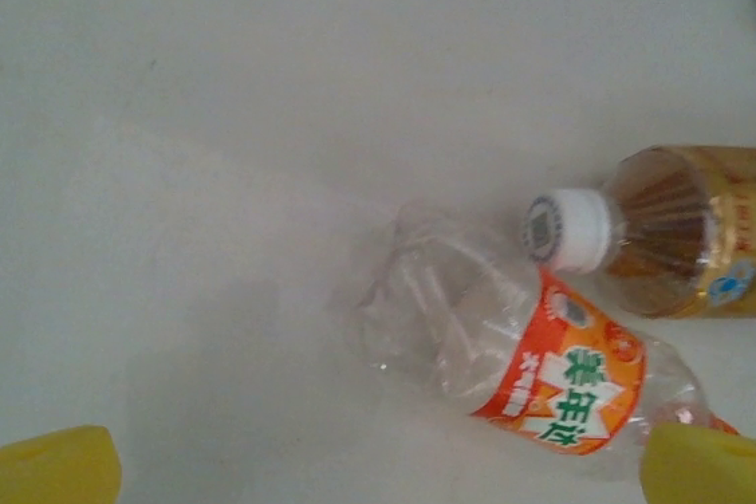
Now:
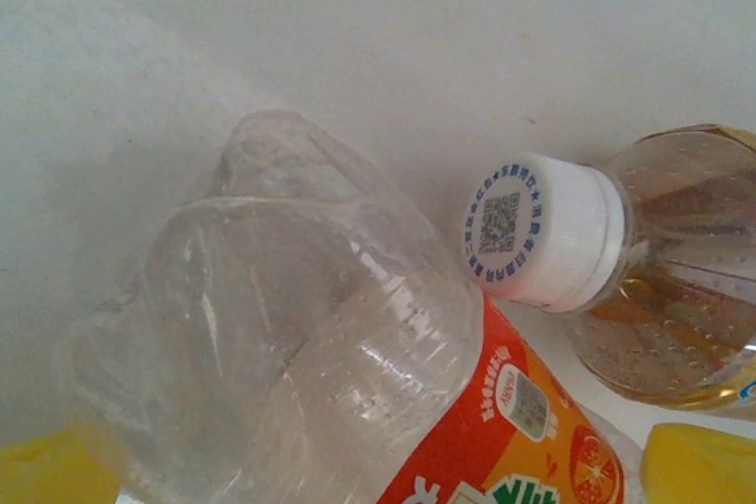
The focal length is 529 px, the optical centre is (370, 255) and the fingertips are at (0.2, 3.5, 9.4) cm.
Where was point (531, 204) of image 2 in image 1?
[554, 216]
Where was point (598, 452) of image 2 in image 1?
[624, 335]
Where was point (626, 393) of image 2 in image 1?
[649, 315]
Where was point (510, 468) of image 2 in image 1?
[571, 342]
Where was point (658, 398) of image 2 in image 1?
[668, 312]
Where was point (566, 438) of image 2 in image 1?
[600, 327]
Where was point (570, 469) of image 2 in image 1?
[606, 342]
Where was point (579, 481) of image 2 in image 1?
[614, 348]
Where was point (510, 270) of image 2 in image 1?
[551, 253]
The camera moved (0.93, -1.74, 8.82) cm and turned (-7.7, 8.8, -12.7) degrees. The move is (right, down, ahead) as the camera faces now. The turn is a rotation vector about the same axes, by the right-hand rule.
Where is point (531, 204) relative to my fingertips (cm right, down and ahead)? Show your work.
Match in image 1: (554, 216)
Lens distortion: small
With the camera's turn undone = (554, 216) rotated by (7.7, -8.8, 12.7) degrees = (481, 179)
Parallax in x = 481 - 531 = -50 px
Pixels from centre = 481 - 370 = 111 px
Depth = (focal length * move right - pixels from centre * move ahead) / parallax = (529 * 0.93 - 111 * 8.82) / (-50) = (491.97 - 979.02) / (-50) = -487.05 / (-50) = 9.7 cm
Right of the camera = (x - centre x) * depth / focal length = (531 - 370) * 9.7 / 529 = 3.0 cm
Down from the camera = (y - centre y) * depth / focal length = (204 - 255) * 9.7 / 529 = -0.9 cm
From the fingertips = (right, down, depth) - fingertips = (3.0, -0.9, 9.7) - (0.2, 3.5, 9.4) = (2.8, -4.4, 0.3) cm
Would the fingertips close on that exact spot? no
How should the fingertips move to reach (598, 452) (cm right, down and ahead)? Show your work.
Match in image 1: (624, 335)
Lens distortion: small
With the camera's turn undone = (624, 335) rotated by (7.7, -8.8, 12.7) degrees = (513, 303)
Parallax in y = 303 - 452 = -149 px
Pixels from centre = 303 - 255 = 48 px
Depth = (focal length * move down - pixels from centre * move ahead) / parallax = (529 * (-1.74) - 48 * 8.82) / (-149) = (-920.46 - 423.36) / (-149) = -1343.82 / (-149) = 9.0 cm
Right of the camera = (x - centre x) * depth / focal length = (598 - 370) * 9.0 / 529 = 3.9 cm
Down from the camera = (y - centre y) * depth / focal length = (452 - 255) * 9.0 / 529 = 3.4 cm
From the fingertips = (right, down, depth) - fingertips = (3.9, 3.4, 9.0) - (0.2, 3.5, 9.4) = (3.7, -0.1, -0.4) cm
Would the fingertips close on that exact spot? maybe
